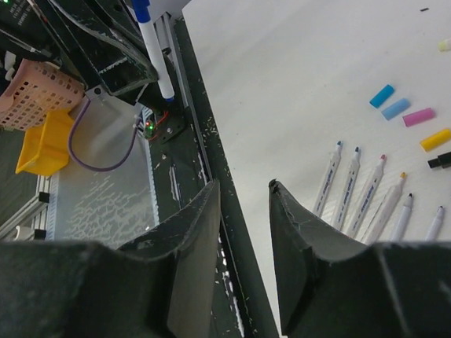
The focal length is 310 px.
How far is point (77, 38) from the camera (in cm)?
26.1
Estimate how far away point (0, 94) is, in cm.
82.5
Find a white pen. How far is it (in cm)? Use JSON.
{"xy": [341, 208], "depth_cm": 35.8}
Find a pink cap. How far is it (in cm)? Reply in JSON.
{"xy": [425, 114], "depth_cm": 34.2}
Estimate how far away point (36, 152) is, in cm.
83.0
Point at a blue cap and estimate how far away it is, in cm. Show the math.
Pixel: (378, 100)
Endpoints: (373, 105), (392, 86)
Size in pixels = √((392 - 373)² + (105 - 86)²) = 27 px
Actual size ≈ 3.1 cm
Distance = focal length × actual size / size in pixels = 310 × 3.1 / 27 = 35.6 cm
